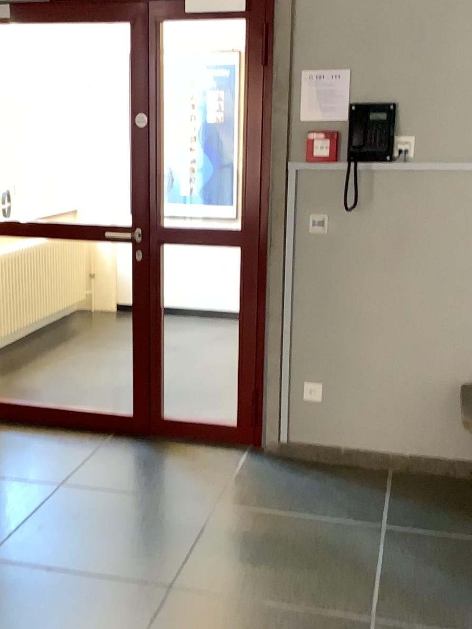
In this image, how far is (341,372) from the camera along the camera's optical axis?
4.01 m

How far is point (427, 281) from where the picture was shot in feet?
12.5

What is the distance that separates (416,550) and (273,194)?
1.67 meters

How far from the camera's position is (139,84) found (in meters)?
3.96

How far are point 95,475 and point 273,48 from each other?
209cm

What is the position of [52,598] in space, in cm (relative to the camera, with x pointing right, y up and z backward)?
(-63, -97, -285)

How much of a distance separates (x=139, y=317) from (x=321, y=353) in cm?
91

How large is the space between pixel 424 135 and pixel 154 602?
2.22m

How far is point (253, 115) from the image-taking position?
3889mm

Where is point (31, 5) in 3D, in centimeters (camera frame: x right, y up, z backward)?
(-97, 147, -395)

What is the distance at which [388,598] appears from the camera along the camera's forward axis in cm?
292

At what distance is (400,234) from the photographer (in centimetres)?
381

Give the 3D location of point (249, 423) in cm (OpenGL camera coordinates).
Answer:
(7, -55, -422)

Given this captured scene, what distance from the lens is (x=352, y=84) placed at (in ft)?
12.2

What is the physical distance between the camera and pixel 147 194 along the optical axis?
4076mm

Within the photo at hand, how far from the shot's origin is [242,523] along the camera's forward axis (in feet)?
11.2
